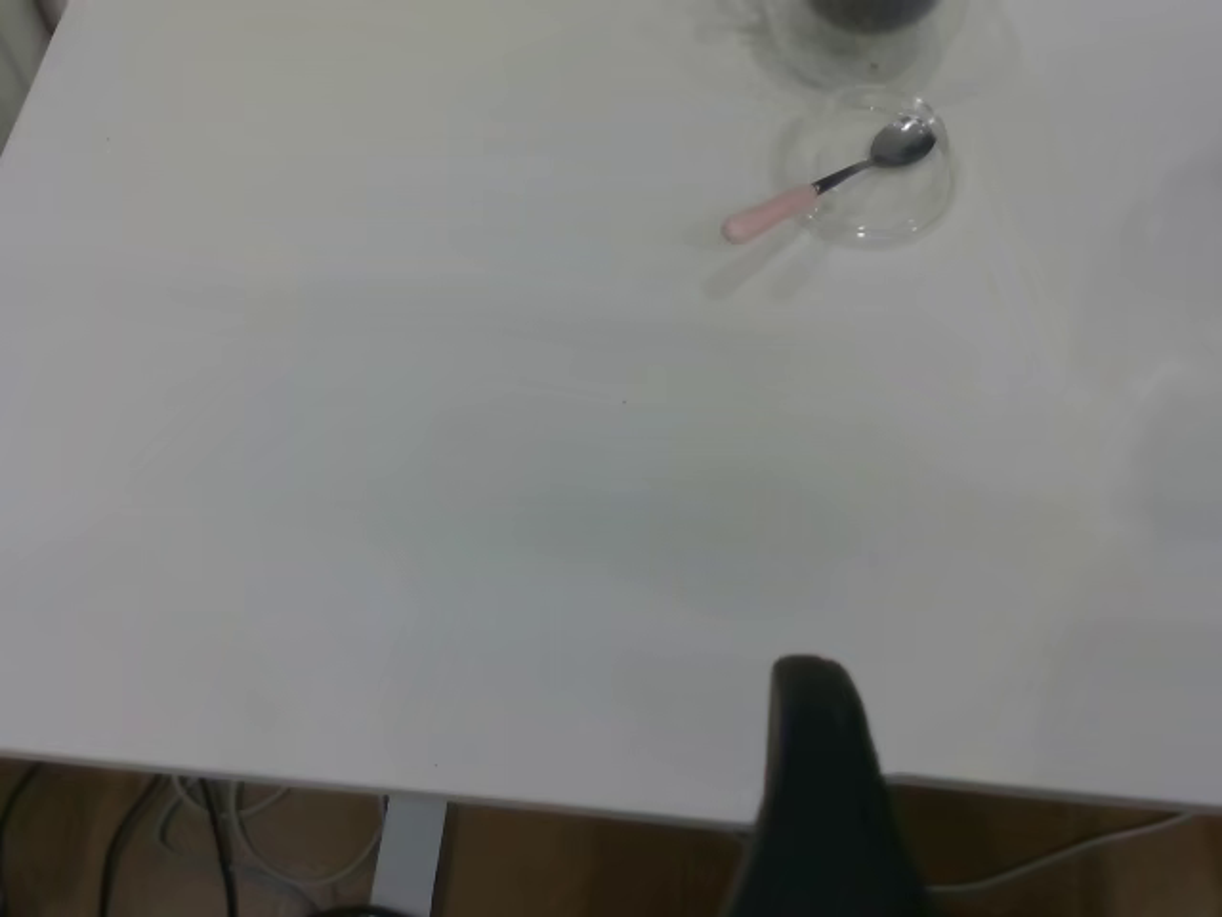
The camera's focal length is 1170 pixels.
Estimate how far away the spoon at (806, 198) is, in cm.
60.3
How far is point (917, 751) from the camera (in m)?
0.460
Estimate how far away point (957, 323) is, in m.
0.540
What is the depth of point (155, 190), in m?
0.579
